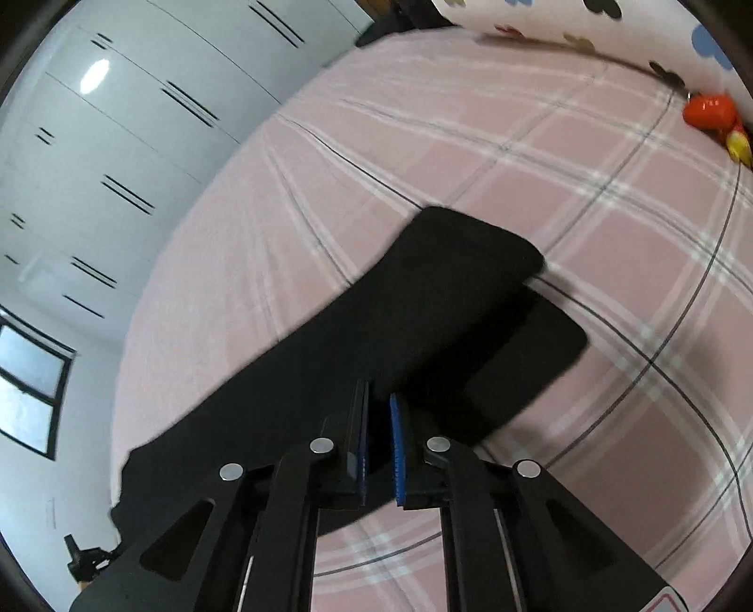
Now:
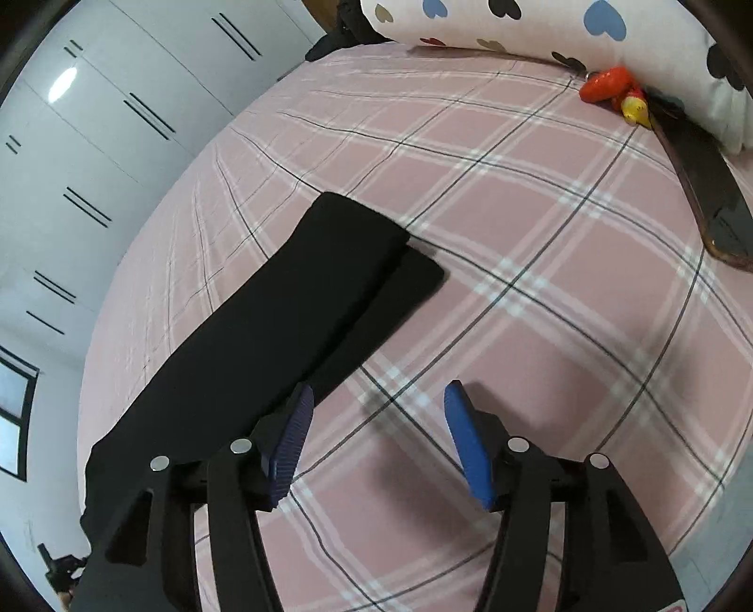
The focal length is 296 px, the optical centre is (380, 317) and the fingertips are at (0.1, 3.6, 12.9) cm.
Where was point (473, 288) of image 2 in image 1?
[613, 361]
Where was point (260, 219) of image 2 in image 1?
[329, 224]
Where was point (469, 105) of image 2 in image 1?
[576, 112]
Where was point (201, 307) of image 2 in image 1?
[259, 325]
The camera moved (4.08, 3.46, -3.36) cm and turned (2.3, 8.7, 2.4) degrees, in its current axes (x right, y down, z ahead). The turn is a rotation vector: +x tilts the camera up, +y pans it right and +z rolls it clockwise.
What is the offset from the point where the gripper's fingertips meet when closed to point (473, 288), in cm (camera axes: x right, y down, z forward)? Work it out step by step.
Same point in image 1: (613, 361)
Lens distortion: too large to triangulate
Depth ≈ 14.5 cm
Right of the camera ≈ 4.7 cm
Down from the camera ≈ -1.5 cm
From the fingertips = (right, down, depth) − fingertips = (4.7, -1.5, 14.5) − (0.1, 3.6, 12.9) = (4.6, -5.1, 1.6) cm
Would closing now pinch that exact spot? no
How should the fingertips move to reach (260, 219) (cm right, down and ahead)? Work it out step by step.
Same point in image 1: (329, 224)
Lens distortion: too large to triangulate
Depth ≈ 29.1 cm
Right of the camera ≈ -13.1 cm
Down from the camera ≈ -10.8 cm
From the fingertips = (right, down, depth) − fingertips = (-13.1, -10.8, 29.1) − (0.1, 3.6, 12.9) = (-13.2, -14.4, 16.2) cm
Would closing now pinch that exact spot? no
